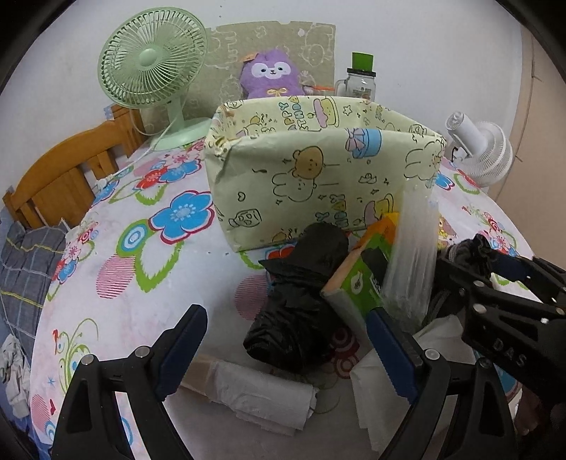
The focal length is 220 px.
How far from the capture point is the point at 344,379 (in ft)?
0.378

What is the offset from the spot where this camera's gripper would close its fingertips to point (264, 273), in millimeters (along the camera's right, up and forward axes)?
(-17, 14, 41)

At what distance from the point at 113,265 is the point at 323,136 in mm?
232

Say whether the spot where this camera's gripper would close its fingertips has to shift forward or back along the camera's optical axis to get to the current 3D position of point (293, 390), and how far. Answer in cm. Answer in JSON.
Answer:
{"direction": "back", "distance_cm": 3.2}

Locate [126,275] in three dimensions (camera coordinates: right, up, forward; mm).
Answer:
(-156, -27, 171)

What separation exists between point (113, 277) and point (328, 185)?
220 millimetres

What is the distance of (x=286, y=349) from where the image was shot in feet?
0.338

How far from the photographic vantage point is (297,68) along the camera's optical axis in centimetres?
44.1

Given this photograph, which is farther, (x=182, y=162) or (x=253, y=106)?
(x=182, y=162)

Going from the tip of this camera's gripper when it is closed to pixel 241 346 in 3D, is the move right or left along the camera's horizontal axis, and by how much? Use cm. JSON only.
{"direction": "left", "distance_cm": 2.9}

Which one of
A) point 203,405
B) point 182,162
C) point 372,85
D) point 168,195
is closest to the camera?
point 203,405

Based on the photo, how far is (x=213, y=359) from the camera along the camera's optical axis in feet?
0.361

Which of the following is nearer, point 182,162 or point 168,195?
point 168,195

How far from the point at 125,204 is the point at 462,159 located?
941mm

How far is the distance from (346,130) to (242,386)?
0.541ft

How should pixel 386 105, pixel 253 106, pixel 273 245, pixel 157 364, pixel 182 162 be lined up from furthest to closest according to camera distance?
pixel 386 105 → pixel 182 162 → pixel 253 106 → pixel 273 245 → pixel 157 364

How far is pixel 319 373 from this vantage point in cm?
11.9

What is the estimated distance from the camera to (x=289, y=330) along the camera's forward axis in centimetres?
10.6

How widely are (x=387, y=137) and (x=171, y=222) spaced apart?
22.5 cm

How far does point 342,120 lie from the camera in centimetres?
24.9

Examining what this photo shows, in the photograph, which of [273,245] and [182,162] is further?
[182,162]

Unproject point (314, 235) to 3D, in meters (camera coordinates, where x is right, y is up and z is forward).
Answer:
(0.021, 0.009, 0.156)

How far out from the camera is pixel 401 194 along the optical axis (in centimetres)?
17.0

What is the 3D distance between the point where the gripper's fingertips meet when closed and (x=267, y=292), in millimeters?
32

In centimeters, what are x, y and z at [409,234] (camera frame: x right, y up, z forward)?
(8.4, 0.9, 13.0)

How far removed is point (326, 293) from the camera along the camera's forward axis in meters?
0.113

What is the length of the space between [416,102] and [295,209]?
750 mm
